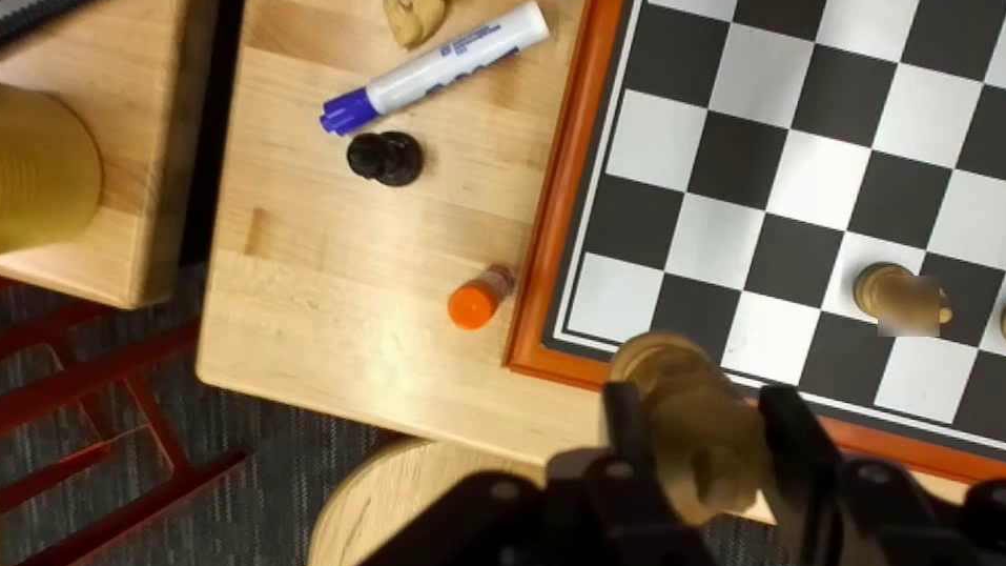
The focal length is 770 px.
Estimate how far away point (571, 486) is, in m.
0.130
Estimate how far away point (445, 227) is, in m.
0.400
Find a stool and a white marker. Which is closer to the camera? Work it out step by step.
Stool: pixel (412, 470), depth: about 76.4 cm
White marker: pixel (515, 31), depth: about 36.0 cm
Compare the depths: 36.0 < 76.4
Closer: white marker
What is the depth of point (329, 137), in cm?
39.4
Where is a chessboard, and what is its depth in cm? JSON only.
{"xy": [955, 125], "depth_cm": 35.7}
